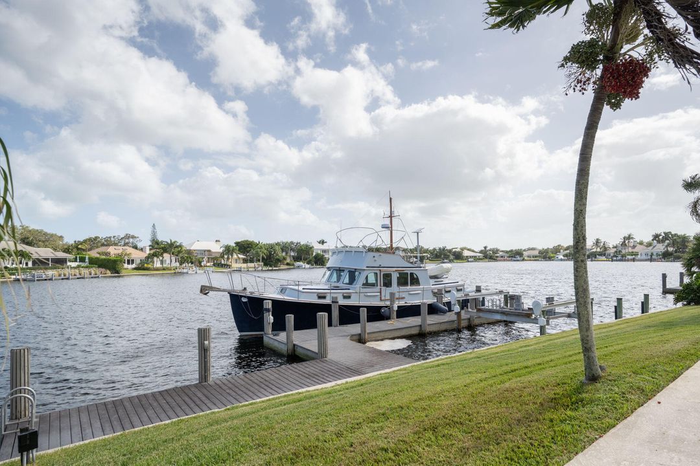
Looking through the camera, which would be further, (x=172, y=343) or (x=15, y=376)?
(x=172, y=343)

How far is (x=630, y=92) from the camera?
5039mm

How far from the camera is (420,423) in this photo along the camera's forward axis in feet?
16.6

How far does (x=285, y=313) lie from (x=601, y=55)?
15.7m

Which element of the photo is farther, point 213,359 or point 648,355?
point 213,359

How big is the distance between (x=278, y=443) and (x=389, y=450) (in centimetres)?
153

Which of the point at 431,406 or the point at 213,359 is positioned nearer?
the point at 431,406

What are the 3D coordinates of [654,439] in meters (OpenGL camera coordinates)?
(3.06, -2.08, -4.08)

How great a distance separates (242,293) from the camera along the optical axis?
18797mm

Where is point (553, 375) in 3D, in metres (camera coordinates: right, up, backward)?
(3.00, -2.10, -5.97)

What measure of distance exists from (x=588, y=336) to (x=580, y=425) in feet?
4.27

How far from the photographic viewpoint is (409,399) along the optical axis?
6.11m

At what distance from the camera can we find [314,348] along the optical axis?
13.5 m

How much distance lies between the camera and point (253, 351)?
1670 centimetres

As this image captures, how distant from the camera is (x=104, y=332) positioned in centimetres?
2162

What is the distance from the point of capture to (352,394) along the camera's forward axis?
24.0ft

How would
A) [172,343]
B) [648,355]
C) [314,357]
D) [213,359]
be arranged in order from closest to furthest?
[648,355] → [314,357] → [213,359] → [172,343]

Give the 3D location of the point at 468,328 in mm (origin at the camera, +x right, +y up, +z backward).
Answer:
(5829, -4711, -20000)

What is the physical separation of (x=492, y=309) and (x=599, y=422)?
1482 centimetres

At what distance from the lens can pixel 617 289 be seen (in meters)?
42.1

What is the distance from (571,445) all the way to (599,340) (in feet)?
21.1

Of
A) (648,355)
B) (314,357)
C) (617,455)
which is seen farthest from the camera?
(314,357)

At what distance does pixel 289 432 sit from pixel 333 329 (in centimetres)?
1106
